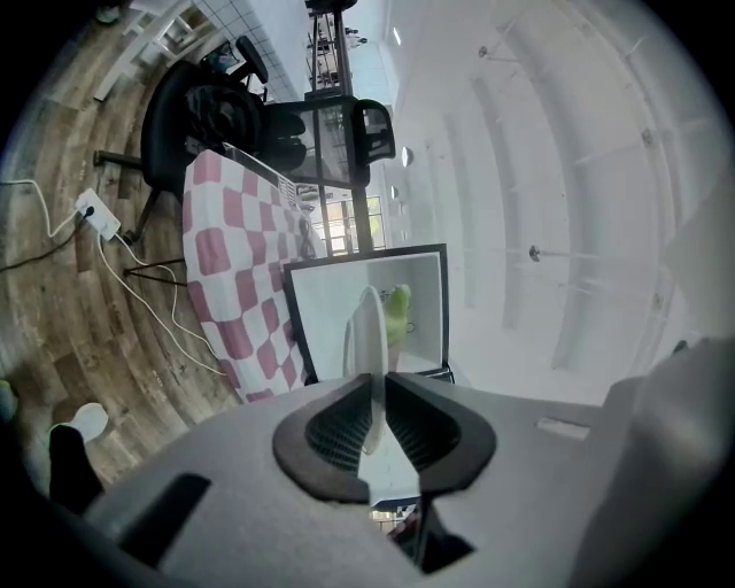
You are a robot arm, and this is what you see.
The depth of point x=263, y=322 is 39.0cm.
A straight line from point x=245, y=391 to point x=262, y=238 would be 39.1cm long.
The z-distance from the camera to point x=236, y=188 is 30.4cm.
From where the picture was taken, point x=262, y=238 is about 41.3cm away.
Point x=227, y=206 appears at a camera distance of 28.4cm.
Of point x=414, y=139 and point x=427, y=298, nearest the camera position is point x=427, y=298.
